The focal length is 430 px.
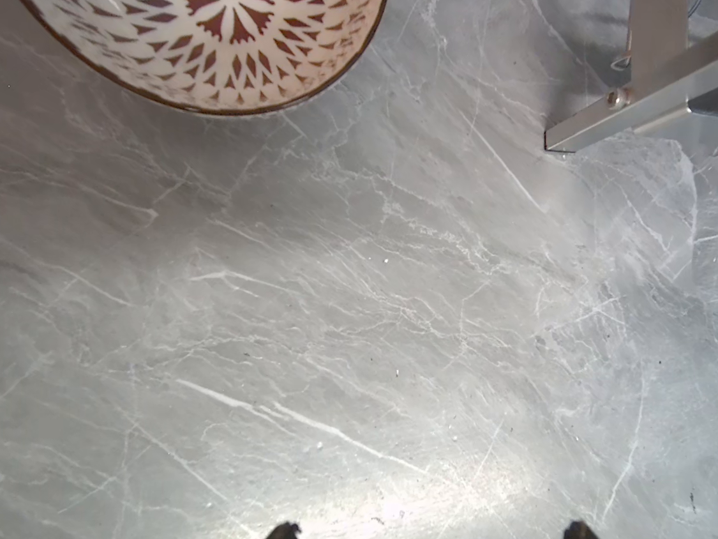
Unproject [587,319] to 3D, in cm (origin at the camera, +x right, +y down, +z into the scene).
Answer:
(13.2, 2.7, 22.8)

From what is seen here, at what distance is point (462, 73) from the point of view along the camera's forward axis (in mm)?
218

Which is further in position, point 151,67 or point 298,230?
point 298,230

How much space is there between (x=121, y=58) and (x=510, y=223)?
6.76 inches

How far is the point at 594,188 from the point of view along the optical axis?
0.752 ft

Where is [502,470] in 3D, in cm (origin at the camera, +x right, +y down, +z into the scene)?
(7.9, 10.4, 22.0)

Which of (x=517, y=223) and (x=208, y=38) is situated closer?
(x=208, y=38)

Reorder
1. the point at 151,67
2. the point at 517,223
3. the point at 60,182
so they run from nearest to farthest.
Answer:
1. the point at 151,67
2. the point at 60,182
3. the point at 517,223

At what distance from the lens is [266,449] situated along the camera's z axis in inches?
7.97

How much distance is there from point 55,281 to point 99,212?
3.0 cm

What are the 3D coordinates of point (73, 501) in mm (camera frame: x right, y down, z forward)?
(-114, 89, 192)

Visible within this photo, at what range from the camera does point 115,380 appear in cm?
19.5

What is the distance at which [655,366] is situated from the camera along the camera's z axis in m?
0.236

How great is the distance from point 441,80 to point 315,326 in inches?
5.07

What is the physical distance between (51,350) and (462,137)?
0.197 meters

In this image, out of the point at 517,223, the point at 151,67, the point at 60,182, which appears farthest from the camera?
the point at 517,223

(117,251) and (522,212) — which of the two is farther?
(522,212)

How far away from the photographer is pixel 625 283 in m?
0.232

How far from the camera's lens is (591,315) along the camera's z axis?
0.229 metres

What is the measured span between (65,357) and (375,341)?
0.408 ft

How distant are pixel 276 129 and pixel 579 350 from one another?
0.192 m

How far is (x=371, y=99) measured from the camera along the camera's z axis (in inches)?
8.31

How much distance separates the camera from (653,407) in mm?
236
